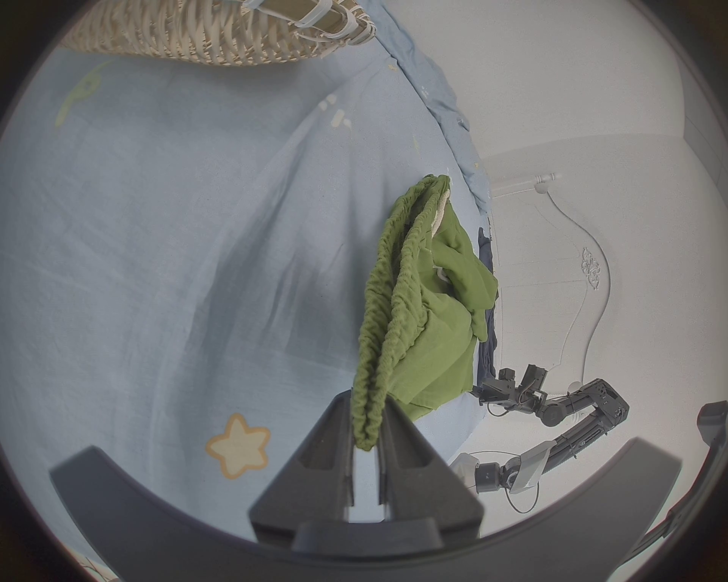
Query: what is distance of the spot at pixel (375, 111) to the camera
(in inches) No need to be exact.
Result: 8 inches.
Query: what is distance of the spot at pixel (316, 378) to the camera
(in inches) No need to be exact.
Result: 5 inches.
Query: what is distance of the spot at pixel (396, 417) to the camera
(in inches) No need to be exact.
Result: 3 inches.
